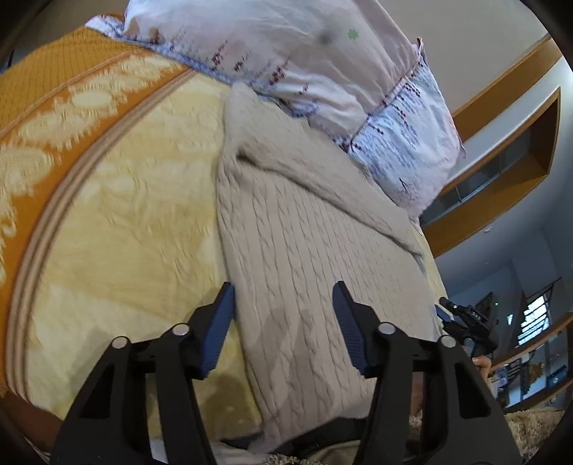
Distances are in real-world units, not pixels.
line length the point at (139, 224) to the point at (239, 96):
215 mm
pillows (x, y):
(322, 72)
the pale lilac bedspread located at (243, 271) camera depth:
Not found
